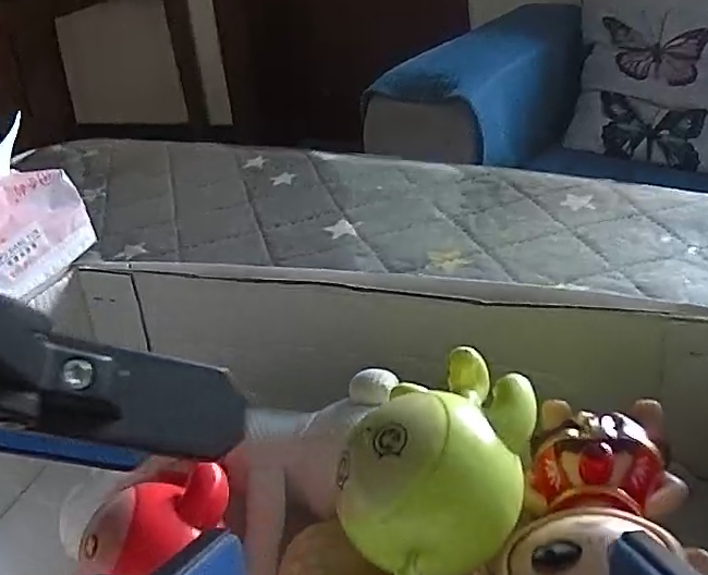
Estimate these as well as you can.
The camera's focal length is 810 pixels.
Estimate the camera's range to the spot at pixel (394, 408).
Maybe 201 mm.
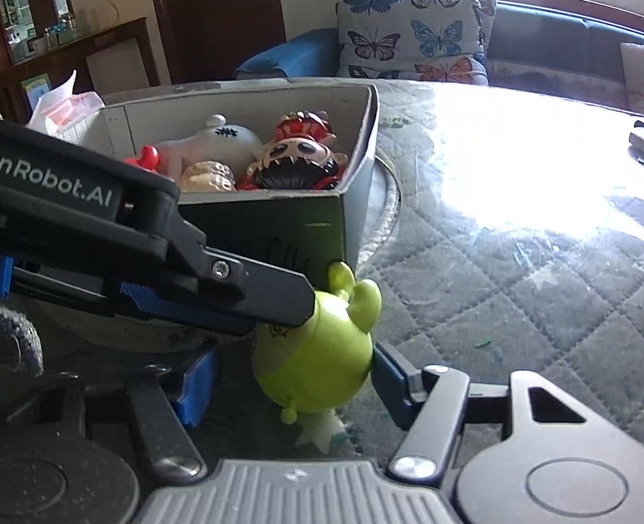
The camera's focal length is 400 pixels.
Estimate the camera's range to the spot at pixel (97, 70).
Maybe 2344 mm.
